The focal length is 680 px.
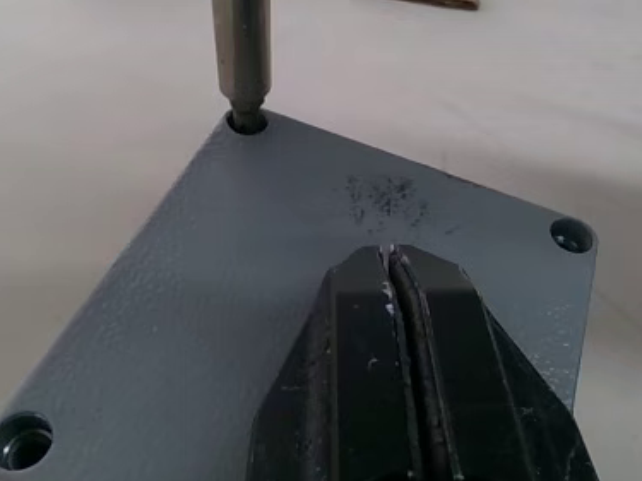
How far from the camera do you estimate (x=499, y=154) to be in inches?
8.00

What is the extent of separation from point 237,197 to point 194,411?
3.8cm

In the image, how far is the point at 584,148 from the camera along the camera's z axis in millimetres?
210

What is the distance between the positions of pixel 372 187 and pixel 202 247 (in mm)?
32

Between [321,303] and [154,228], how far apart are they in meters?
0.04

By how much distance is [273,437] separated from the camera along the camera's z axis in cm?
6.9

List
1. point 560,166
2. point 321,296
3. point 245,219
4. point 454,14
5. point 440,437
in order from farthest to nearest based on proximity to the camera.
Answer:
point 454,14
point 560,166
point 245,219
point 321,296
point 440,437

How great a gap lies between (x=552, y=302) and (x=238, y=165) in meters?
0.06

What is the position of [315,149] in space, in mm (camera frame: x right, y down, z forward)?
(-1, -17, 123)

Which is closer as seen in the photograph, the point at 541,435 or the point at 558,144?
the point at 541,435

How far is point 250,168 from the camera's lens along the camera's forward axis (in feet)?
0.39

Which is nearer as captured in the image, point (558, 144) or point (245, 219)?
point (245, 219)

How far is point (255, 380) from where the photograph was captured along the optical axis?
9.4cm

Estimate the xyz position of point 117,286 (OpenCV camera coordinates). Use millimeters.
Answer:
(-30, 7, 101)

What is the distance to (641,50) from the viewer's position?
0.25 metres

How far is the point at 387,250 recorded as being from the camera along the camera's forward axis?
111 millimetres

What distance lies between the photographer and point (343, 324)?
0.254ft
